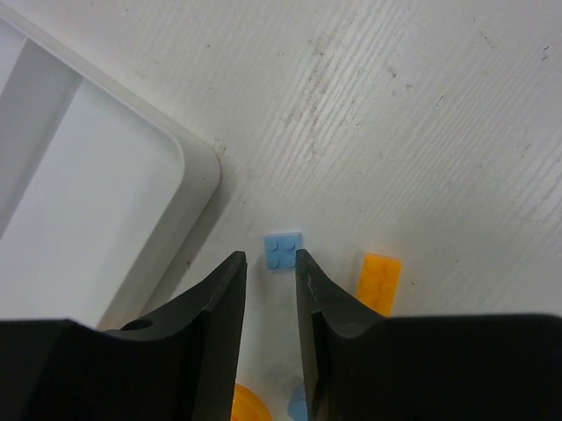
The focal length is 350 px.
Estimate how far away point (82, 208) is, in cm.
18.8
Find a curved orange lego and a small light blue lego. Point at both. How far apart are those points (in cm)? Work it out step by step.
Curved orange lego: at (247, 398), depth ≈ 17.1 cm
Small light blue lego: at (282, 246), depth ≈ 16.7 cm
Difference in the image plane ≈ 7.8 cm
Depth difference = 17.1 - 16.7 = 0.4 cm
Distance = √(difference in the image plane² + depth difference²) = √(7.8² + 0.4²) = 7.8 cm
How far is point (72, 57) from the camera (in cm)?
16.9
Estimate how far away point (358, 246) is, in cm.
16.0
